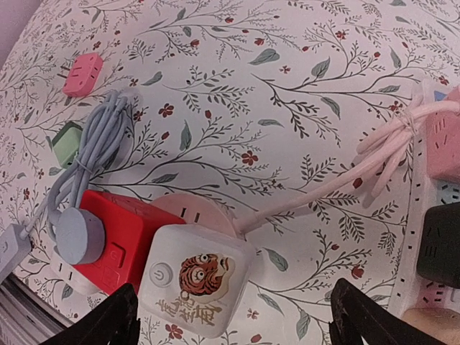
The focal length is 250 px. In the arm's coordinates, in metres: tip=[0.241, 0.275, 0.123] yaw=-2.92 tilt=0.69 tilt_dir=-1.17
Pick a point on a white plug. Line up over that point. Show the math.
White plug: pixel (65, 271)
Where the gripper would land: (241, 284)
Error right in the picture: about -0.131 m
Error up in the picture: about -0.005 m (measured in the arm's xy plane; from this camera angle, the point appears above the landing spot)
Picture right, in the arm's axes = (cos(yaw), sin(yaw)) = (cos(-2.92), sin(-2.92)) = (-0.976, -0.220)
Picture up, in the arm's axes = (-sin(yaw), cos(yaw)) = (0.220, -0.976)
Move = error right * picture right + error up * picture up = -0.131 * (-0.976, -0.220) + (-0.005) * (0.220, -0.976) = (0.127, 0.034) m
Target = tip + move = (0.241, 0.275) + (0.127, 0.034) = (0.368, 0.309) m
Length of the move = sqrt(0.127^2 + 0.034^2) = 0.131 m
Lined up already (within 0.02 m)? 0.131 >= 0.02, so no
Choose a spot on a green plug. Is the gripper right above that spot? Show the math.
Green plug: pixel (66, 141)
Where the gripper would land: (241, 284)
Error right in the picture: about -0.207 m
Error up in the picture: about 0.126 m
Picture right, in the arm's axes = (cos(yaw), sin(yaw)) = (cos(-2.92), sin(-2.92)) = (-0.976, -0.220)
Picture up, in the arm's axes = (-sin(yaw), cos(yaw)) = (0.220, -0.976)
Move = error right * picture right + error up * picture up = -0.207 * (-0.976, -0.220) + 0.126 * (0.220, -0.976) = (0.230, -0.077) m
Target = tip + move = (0.241, 0.275) + (0.230, -0.077) = (0.471, 0.198) m
Length of the move = sqrt(0.230^2 + (-0.077)^2) = 0.243 m
Lined up (within 0.02 m)? 0.243 >= 0.02, so no
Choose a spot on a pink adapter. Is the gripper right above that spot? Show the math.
Pink adapter: pixel (443, 125)
Where the gripper would land: (241, 284)
Error right in the picture: about 0.165 m
Error up in the picture: about 0.095 m
Picture right, in the arm's axes = (cos(yaw), sin(yaw)) = (cos(-2.92), sin(-2.92)) = (-0.976, -0.220)
Picture up, in the arm's axes = (-sin(yaw), cos(yaw)) = (0.220, -0.976)
Move = error right * picture right + error up * picture up = 0.165 * (-0.976, -0.220) + 0.095 * (0.220, -0.976) = (-0.140, -0.129) m
Target = tip + move = (0.241, 0.275) + (-0.140, -0.129) = (0.101, 0.146) m
Length of the move = sqrt((-0.140)^2 + (-0.129)^2) = 0.190 m
Lined up (within 0.02 m)? 0.190 >= 0.02, so no
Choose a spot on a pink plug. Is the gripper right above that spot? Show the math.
Pink plug: pixel (83, 73)
Where the gripper would land: (241, 284)
Error right in the picture: about -0.215 m
Error up in the picture: about 0.230 m
Picture right, in the arm's axes = (cos(yaw), sin(yaw)) = (cos(-2.92), sin(-2.92)) = (-0.976, -0.220)
Picture up, in the arm's axes = (-sin(yaw), cos(yaw)) = (0.220, -0.976)
Move = error right * picture right + error up * picture up = -0.215 * (-0.976, -0.220) + 0.230 * (0.220, -0.976) = (0.260, -0.177) m
Target = tip + move = (0.241, 0.275) + (0.260, -0.177) = (0.501, 0.098) m
Length of the move = sqrt(0.260^2 + (-0.177)^2) = 0.315 m
Lined up (within 0.02 m)? 0.315 >= 0.02, so no
